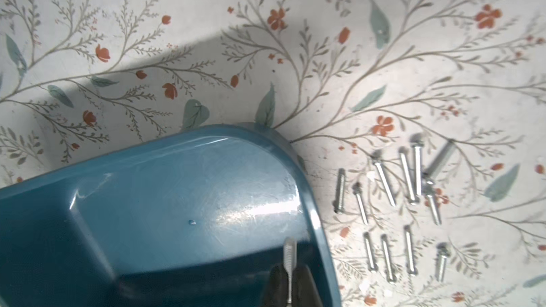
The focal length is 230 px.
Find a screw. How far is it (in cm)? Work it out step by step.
Location: (442, 248)
Edge pixels: (442, 282), (443, 243)
Size in the image = sqrt((443 - 442)^2 + (282 - 243)^2) = 39 px
Actual size: about 3.5 cm
Distance = focal length * actual size / size in the image = 230 * 3.5 / 39 = 20.6 cm
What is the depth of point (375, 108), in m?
0.171
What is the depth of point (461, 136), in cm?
17.2
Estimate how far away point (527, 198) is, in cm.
18.3
